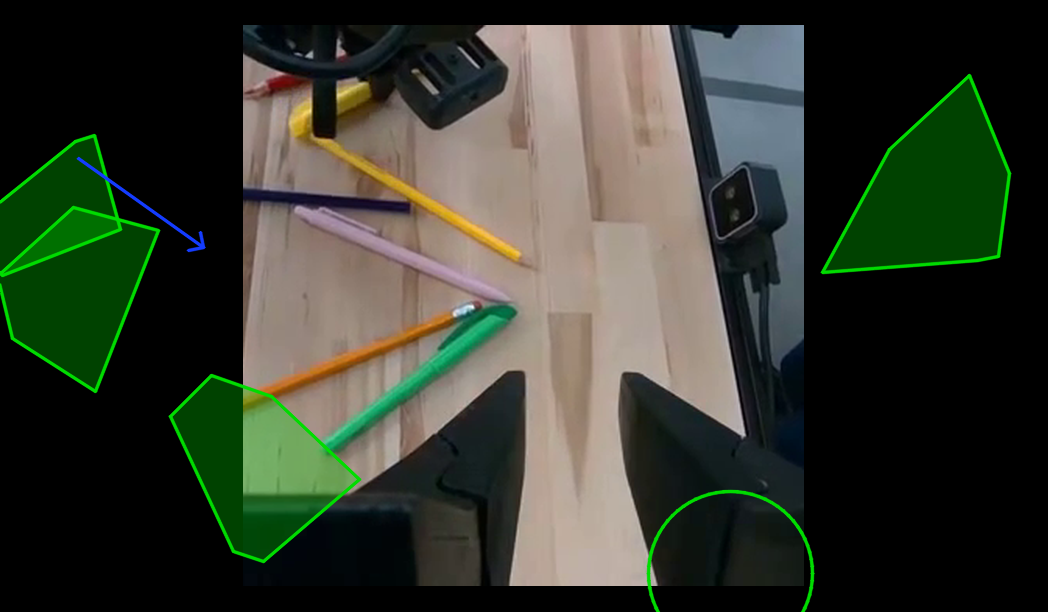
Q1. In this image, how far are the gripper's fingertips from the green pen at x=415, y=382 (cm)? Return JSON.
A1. {"answer_cm": 21.1}

